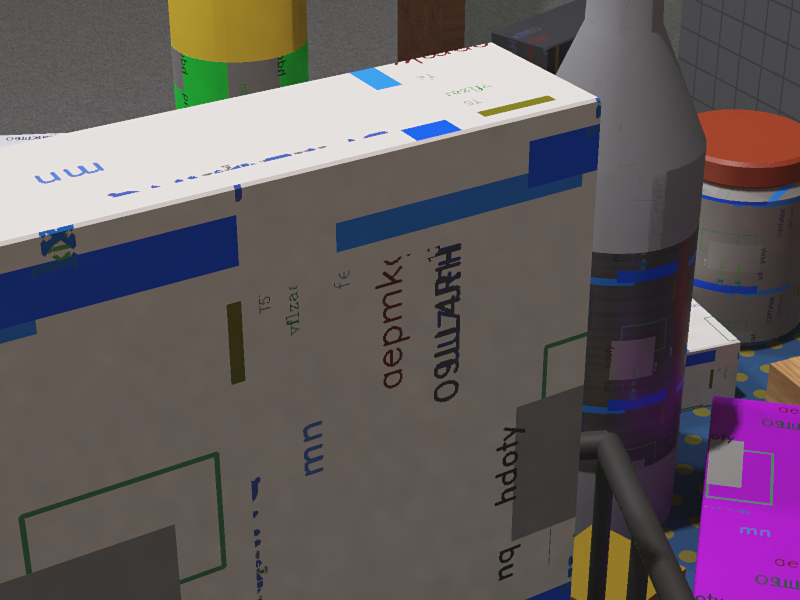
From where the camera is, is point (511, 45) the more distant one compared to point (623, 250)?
Yes.
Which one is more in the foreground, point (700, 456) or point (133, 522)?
point (133, 522)
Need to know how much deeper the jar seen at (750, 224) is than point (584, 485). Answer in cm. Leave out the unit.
12.9
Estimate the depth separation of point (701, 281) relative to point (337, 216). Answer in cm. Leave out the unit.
46.7
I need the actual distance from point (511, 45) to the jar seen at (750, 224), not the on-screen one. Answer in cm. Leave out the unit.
15.9
